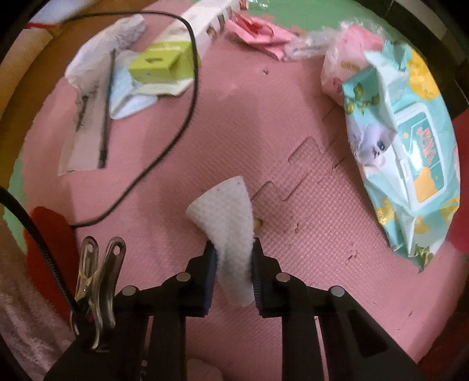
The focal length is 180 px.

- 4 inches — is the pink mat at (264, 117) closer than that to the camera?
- no
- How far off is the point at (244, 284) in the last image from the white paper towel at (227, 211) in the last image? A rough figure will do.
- It's about 2 inches.
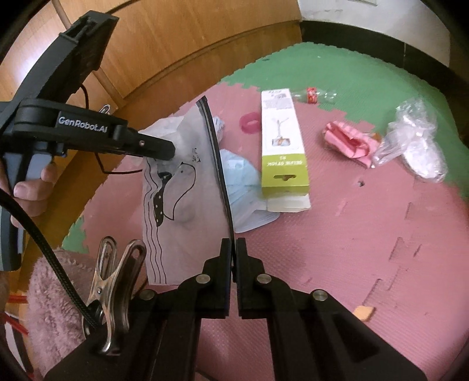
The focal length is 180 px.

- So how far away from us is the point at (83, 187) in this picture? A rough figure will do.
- The point at (83, 187) sits about 14 inches away.
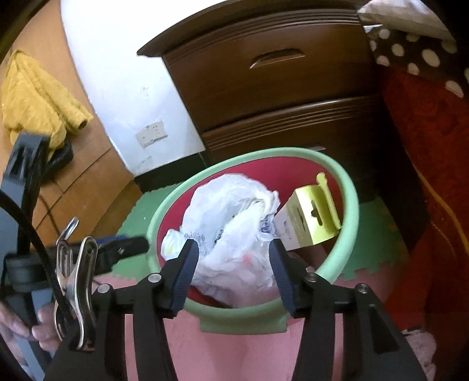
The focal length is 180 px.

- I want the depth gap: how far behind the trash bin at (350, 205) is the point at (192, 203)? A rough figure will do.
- Around 4 inches, I think.
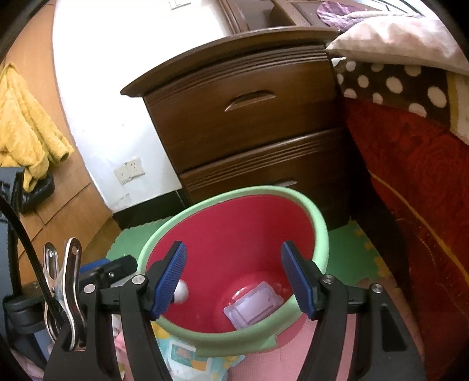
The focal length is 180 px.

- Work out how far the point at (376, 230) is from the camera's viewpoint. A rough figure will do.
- It's 13 inches away.
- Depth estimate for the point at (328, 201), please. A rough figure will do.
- Its depth is about 17 inches.
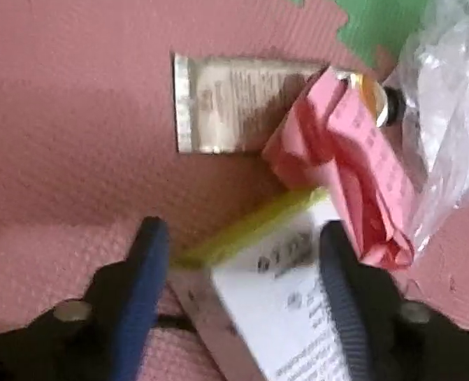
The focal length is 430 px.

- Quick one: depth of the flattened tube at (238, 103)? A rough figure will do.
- The depth is 7 inches.
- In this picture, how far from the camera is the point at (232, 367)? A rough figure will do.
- About 5 inches.
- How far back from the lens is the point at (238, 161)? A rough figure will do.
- That's 7 inches.
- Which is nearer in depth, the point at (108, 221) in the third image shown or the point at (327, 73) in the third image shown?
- I'd say the point at (327, 73) in the third image shown.
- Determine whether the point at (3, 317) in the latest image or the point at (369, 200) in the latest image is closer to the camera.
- The point at (3, 317) in the latest image sits closer.
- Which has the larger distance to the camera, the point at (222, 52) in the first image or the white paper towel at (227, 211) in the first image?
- Looks like the point at (222, 52) in the first image.
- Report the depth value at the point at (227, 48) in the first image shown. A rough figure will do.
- It's 6 inches away.
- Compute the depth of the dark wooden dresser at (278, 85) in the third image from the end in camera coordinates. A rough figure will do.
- The dark wooden dresser at (278, 85) in the third image from the end sits about 11 inches away.
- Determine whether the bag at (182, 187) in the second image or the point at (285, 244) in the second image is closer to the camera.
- The bag at (182, 187) in the second image is nearer.
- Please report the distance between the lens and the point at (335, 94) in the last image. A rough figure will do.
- Around 6 inches.
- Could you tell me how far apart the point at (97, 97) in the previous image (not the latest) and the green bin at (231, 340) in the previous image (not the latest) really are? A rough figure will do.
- About 39 inches apart.
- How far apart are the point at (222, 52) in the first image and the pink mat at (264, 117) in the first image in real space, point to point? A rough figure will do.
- Roughly 4 inches.
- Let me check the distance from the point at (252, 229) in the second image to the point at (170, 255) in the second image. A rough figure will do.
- About 4 inches.
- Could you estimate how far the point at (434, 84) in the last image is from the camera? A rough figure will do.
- It's 8 inches away.
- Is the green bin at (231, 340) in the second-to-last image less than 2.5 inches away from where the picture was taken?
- no
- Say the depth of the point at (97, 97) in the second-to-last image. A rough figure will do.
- Looks like 22 inches.
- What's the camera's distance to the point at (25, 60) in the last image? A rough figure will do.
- Roughly 5 inches from the viewpoint.
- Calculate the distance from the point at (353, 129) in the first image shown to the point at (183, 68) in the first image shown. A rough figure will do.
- My estimate is 6 inches.
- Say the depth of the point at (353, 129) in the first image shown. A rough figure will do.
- Estimated at 4 inches.
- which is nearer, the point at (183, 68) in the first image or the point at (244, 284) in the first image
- That would be the point at (244, 284) in the first image.
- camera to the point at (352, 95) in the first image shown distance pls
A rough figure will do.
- Around 4 inches.
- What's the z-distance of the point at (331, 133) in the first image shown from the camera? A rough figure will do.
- 5 inches.
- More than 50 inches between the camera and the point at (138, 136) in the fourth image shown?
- no
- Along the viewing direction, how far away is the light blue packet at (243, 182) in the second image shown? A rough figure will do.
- Depth: 9 inches.
